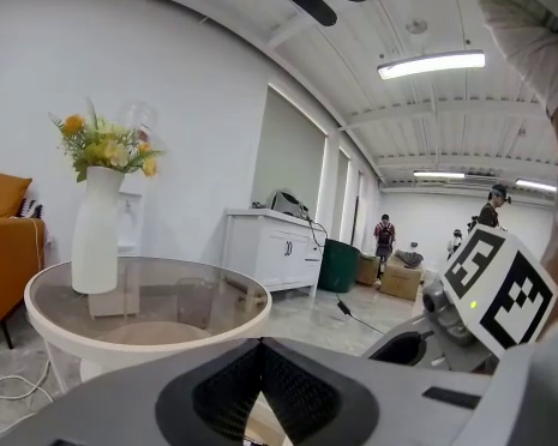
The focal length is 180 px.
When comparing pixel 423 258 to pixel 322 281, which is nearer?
pixel 322 281

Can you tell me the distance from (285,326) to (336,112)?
326.3 centimetres

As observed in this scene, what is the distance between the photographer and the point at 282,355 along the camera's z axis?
0.247 feet

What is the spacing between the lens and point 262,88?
193.2 centimetres

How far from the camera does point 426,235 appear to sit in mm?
4374

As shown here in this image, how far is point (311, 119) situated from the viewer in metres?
2.849

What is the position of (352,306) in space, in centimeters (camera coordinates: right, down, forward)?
(83.3, 90.5, 182.7)

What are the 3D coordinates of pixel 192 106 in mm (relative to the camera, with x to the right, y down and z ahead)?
(-722, -1051, 1361)

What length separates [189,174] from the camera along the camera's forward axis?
1.378m

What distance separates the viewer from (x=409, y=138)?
3.282 m

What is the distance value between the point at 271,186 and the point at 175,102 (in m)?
1.378

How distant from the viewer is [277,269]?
1.501 m

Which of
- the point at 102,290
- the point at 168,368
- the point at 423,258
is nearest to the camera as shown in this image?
the point at 168,368

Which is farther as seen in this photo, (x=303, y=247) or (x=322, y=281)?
(x=322, y=281)

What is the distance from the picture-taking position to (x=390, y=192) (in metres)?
5.106

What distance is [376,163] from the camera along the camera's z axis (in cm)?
434.3

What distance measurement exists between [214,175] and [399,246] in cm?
527.0

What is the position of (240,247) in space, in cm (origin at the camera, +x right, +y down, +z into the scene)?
(-32.0, 20.4, 147.3)

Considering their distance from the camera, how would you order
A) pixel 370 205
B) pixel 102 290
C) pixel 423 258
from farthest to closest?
1. pixel 370 205
2. pixel 423 258
3. pixel 102 290

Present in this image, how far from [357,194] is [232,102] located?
357.9 cm

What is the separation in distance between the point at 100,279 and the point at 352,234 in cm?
447.4

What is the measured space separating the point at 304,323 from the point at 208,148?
1676 mm

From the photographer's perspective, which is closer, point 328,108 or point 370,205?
point 328,108
